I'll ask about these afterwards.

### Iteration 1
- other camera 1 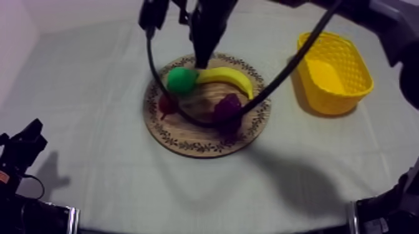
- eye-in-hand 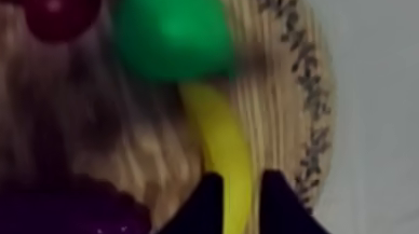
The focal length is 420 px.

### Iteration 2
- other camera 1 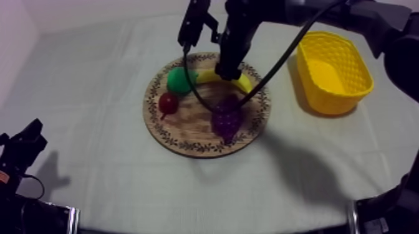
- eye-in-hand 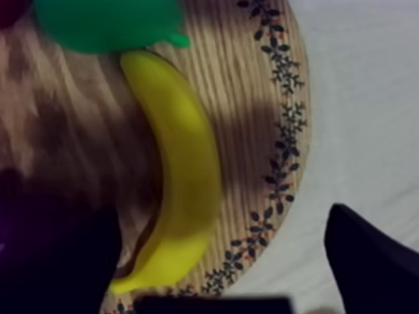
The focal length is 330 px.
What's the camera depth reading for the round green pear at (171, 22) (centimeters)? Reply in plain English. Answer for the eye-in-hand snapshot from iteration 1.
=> The round green pear at (171, 22) sits 20.9 cm from the camera.
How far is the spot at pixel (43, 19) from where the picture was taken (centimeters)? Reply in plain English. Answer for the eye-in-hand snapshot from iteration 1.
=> The camera's distance to the spot at pixel (43, 19) comes out to 20.7 cm.
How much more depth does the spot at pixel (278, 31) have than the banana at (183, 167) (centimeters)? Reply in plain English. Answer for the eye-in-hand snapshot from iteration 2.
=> With the banana at (183, 167) set to zero depth, the spot at pixel (278, 31) sits at 2.5 cm.
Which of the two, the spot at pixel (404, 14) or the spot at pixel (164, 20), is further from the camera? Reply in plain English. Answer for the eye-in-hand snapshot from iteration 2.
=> Of the spot at pixel (404, 14) and the spot at pixel (164, 20), the one with the larger depth is the spot at pixel (404, 14).
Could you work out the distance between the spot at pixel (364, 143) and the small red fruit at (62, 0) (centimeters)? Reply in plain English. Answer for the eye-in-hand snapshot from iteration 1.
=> Going straight from the spot at pixel (364, 143) to the small red fruit at (62, 0) covers 25.0 cm.
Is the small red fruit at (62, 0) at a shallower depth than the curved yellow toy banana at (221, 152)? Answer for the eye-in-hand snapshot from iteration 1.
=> yes
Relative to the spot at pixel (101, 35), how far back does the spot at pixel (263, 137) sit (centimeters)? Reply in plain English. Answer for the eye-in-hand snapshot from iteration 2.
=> Taking the spot at pixel (101, 35) as the reference, the spot at pixel (263, 137) is farther away by 6.5 cm.
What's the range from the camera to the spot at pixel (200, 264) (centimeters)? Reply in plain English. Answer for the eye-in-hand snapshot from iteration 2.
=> From where the picture was taken, the spot at pixel (200, 264) is about 20.9 cm away.
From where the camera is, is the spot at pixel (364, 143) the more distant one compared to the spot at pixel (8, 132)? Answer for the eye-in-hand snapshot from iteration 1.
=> yes
